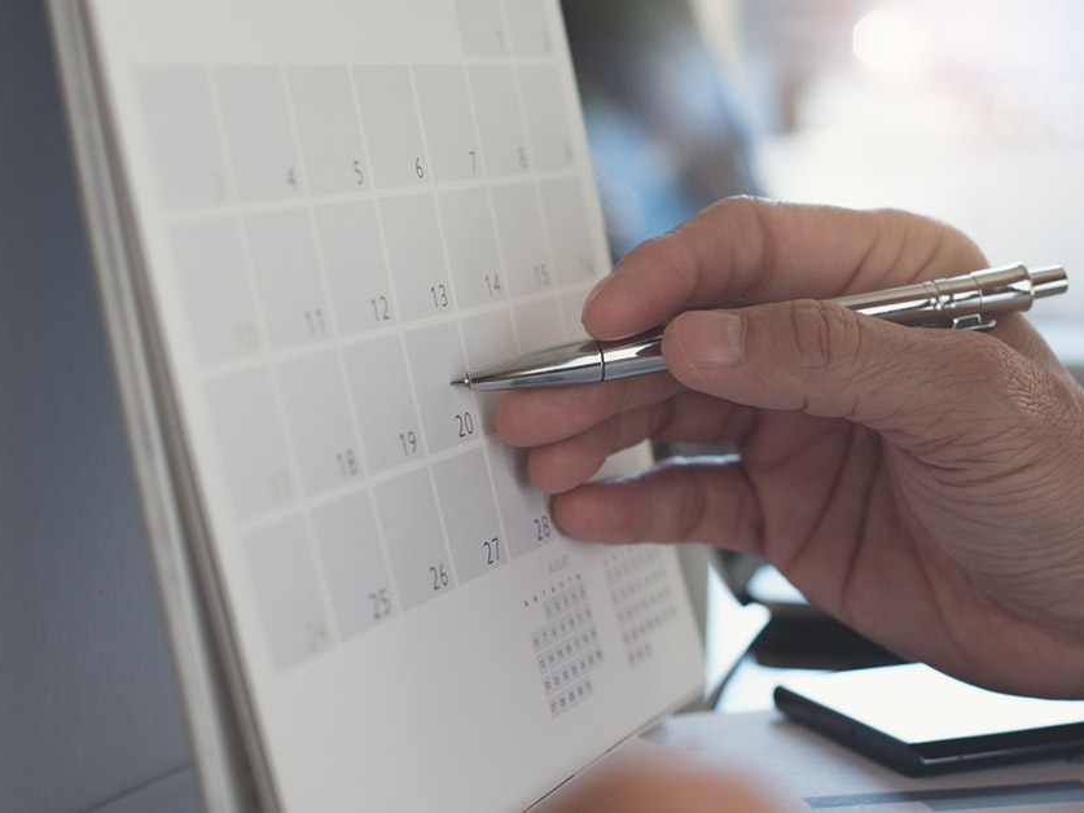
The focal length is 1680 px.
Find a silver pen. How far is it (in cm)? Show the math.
Position in the image: (885, 304)
Opposite edges: (456, 385), (1062, 281)
Span in the image = sqrt((1062 - 456)**2 + (385 - 281)**2) = 615 px
Real span ~ 14.1 cm
Distance = focal length * real span / span in the image = 1680 * 14.1 / 615 = 38.5 cm
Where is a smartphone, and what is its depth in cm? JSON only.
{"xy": [975, 720], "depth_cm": 38.9}
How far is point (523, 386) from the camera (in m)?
0.336
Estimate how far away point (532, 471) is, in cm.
35.0
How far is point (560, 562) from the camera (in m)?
0.360
